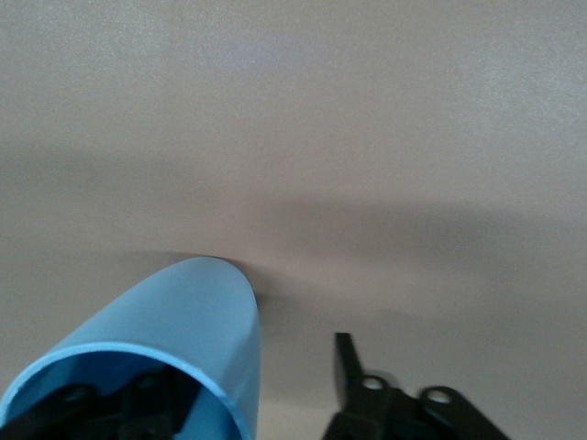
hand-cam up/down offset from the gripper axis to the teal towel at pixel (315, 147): not in the image
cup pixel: (184, 331)
